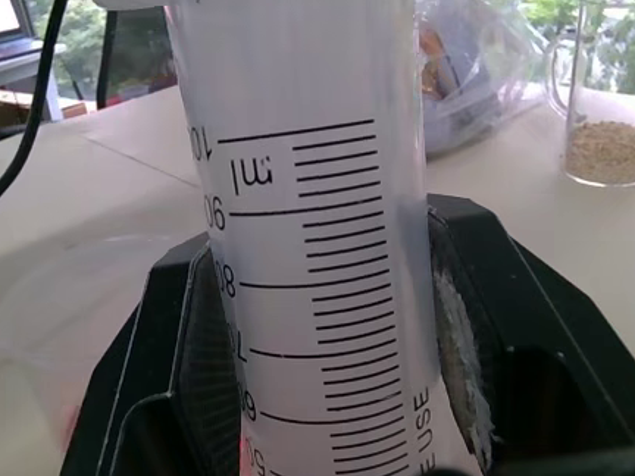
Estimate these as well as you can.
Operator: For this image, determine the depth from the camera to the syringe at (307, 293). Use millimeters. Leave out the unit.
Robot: 78
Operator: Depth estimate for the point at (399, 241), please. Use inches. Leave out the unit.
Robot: 3.1
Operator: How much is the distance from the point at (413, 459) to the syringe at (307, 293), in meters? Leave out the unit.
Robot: 0.033
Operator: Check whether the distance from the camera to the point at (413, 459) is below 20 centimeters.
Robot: Yep.
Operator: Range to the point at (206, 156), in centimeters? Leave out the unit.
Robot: 8.0
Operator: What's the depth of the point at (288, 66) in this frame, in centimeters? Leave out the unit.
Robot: 7.2
